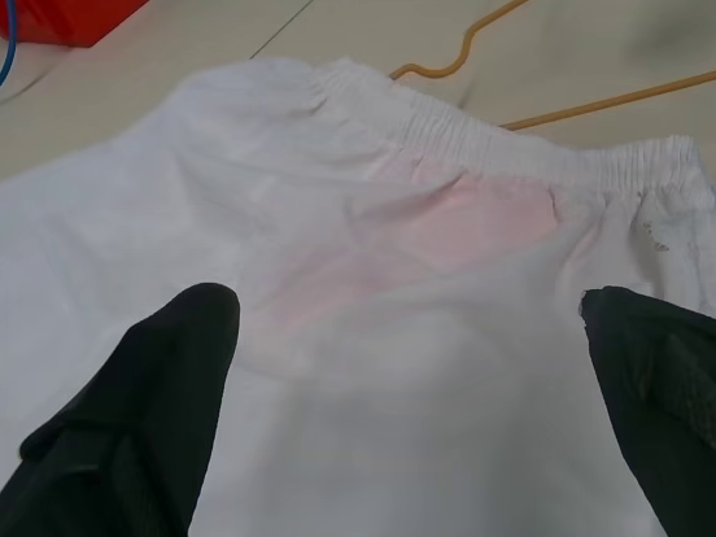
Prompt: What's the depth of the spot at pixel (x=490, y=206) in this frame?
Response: 22 cm.

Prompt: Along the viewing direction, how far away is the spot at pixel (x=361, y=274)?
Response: 20 cm.

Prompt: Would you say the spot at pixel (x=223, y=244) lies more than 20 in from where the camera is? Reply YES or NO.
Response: NO.

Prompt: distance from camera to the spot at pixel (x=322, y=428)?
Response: 16 cm.

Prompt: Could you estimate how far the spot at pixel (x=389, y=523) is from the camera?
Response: 14 cm.

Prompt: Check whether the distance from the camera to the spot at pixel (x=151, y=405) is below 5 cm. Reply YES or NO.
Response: NO.

